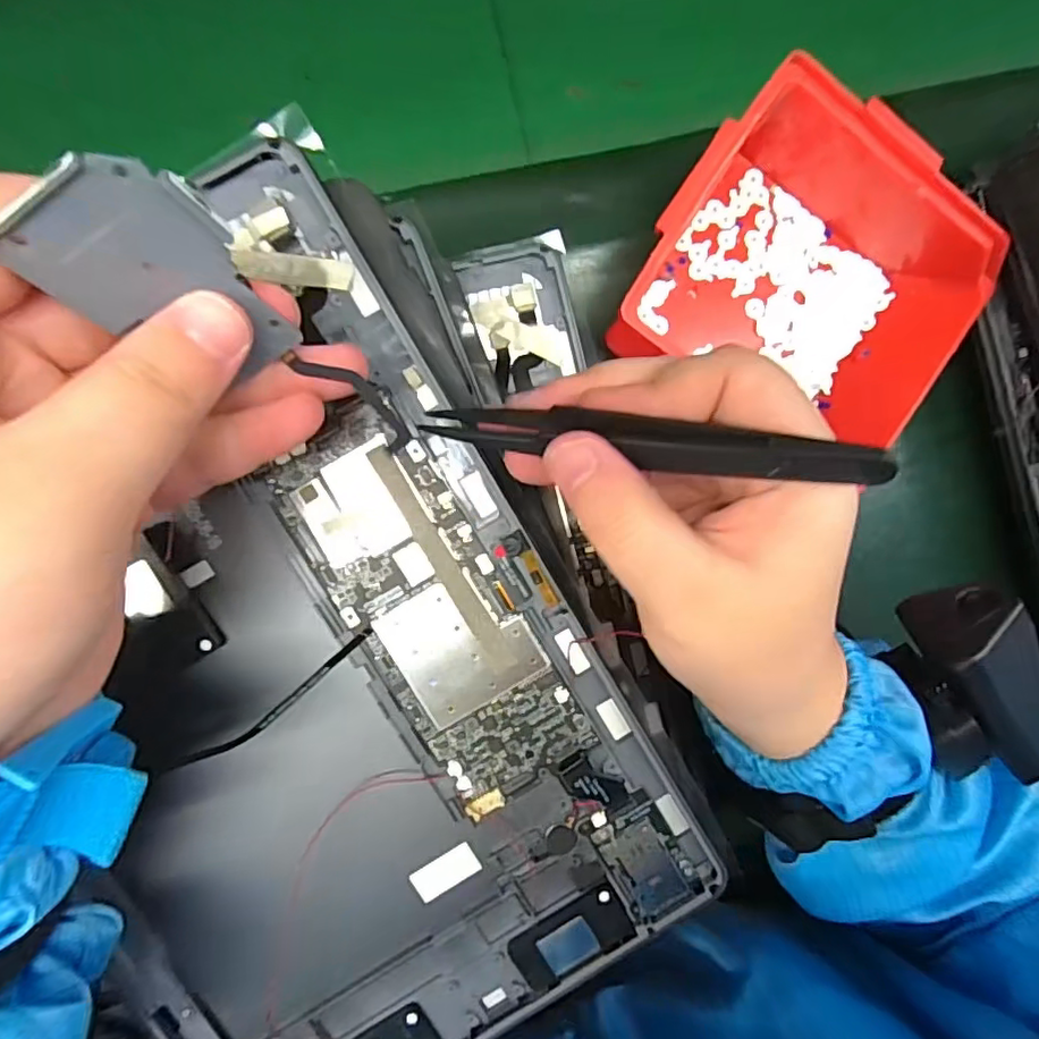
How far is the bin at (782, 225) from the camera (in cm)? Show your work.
Opposite edges: (815, 59), (616, 356)
Actual span: about 15.1 cm
Span in the image = sqrt((815 - 616)^2 + (356 - 59)^2) = 358 px
Focal length: about 650 px
Depth = focal length * actual span / span in the image = 650 * 15.1 / 358 = 27.4 cm
